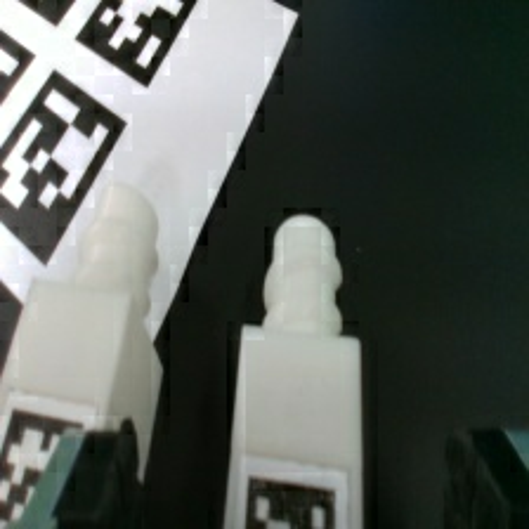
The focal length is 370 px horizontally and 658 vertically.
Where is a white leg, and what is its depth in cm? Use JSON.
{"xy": [298, 379], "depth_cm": 8.8}
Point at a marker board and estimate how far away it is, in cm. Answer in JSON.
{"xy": [119, 95], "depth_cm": 17.0}
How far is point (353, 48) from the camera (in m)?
0.171
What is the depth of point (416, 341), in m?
0.125
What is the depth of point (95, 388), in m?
0.094
